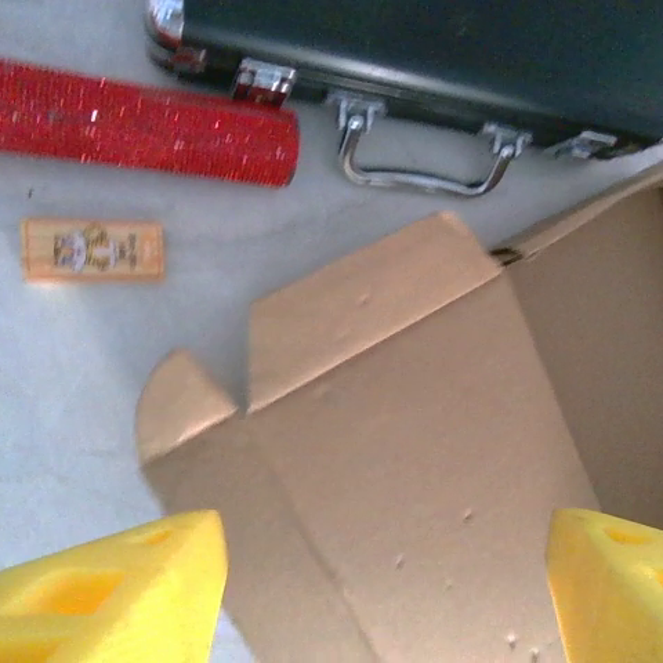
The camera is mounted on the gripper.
Q: To help someone find the small wooden block located at [62, 249], should I tell them to look right of the metal handle in the image?
(a) no
(b) yes
A: a
Q: Suppose the image is cut in two down the middle and only the left piece is saved. Is the red glittery roll in the saved piece?
(a) no
(b) yes
A: b
Q: If this photo were printed on clear film and viewed from the back, would the small wooden block located at [62, 249] be on the right or left of the metal handle?
(a) right
(b) left
A: a
Q: Cropping away the half of the image without the part of the black case located at [575, 76], which half would be kept, right or left?
(a) right
(b) left
A: a
Q: A person stands in front of the camera, facing it. Which of their hands, right or left, is nearer to the red glittery roll?
(a) right
(b) left
A: a
Q: In a NumPy image array indexed as img[row, col] with row 0 at the top, is the row index of the small wooden block located at [62, 249] smaller than that of the metal handle?
(a) yes
(b) no
A: b
